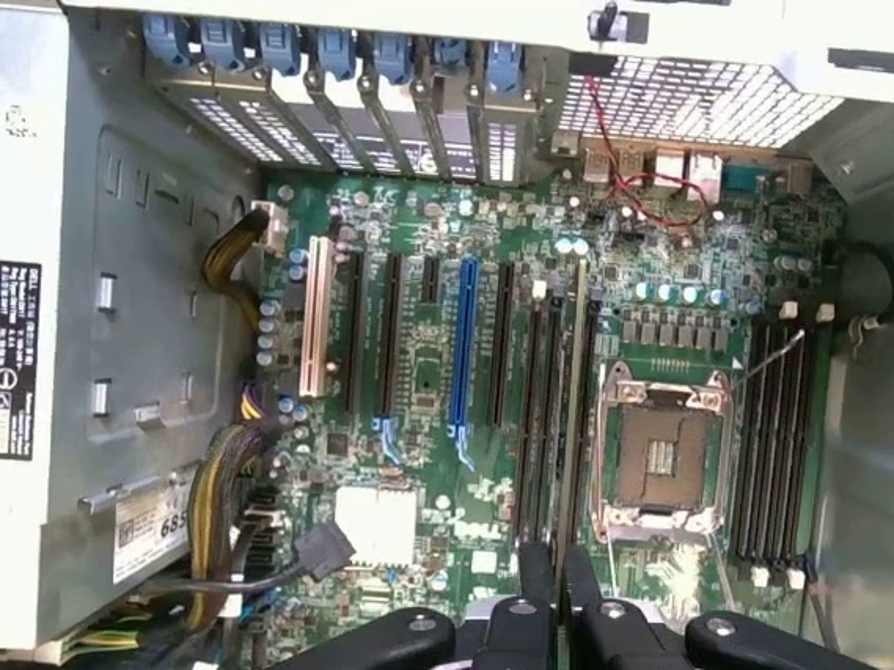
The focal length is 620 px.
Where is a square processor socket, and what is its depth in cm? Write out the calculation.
Position in the image: (665, 441)
Endpoints: (659, 508), (668, 410)
Size in the image = √((668 - 659)² + (508 - 410)²) = 98 px
Real size ≈ 5.6 cm
Distance = focal length · real size / size in the image = 620 · 5.6 / 98 = 35.4 cm
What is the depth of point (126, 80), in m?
0.222
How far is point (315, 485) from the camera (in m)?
0.346
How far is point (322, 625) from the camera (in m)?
0.348
